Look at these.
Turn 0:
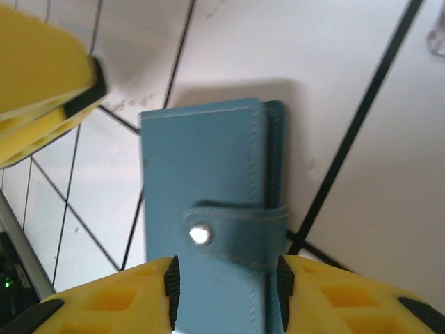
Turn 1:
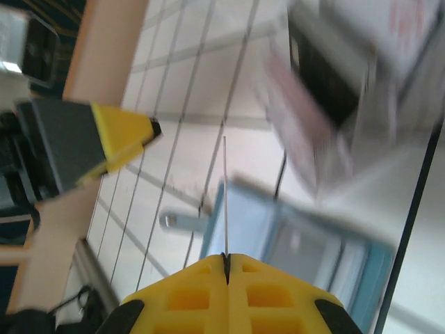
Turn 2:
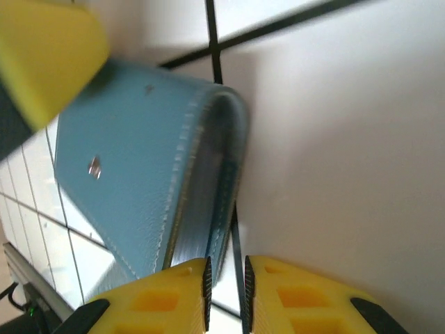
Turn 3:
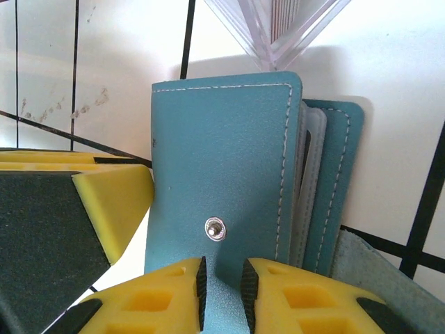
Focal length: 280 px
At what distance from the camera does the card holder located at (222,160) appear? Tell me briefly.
Approximately 0.093 metres.
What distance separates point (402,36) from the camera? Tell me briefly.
Somewhere near 0.077 metres.
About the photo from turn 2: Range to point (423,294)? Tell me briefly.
About 0.063 metres.
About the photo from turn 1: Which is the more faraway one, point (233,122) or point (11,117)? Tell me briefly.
That's point (233,122).
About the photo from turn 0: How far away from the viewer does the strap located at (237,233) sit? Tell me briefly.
0.107 metres, roughly.
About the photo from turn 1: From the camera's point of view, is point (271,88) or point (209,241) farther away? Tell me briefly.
The farther one is point (209,241).
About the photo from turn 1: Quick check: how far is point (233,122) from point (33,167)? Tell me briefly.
0.188 metres
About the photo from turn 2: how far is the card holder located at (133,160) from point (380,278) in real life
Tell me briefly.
Around 0.077 metres, point to point.
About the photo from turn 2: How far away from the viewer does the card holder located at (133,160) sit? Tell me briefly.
0.088 metres.
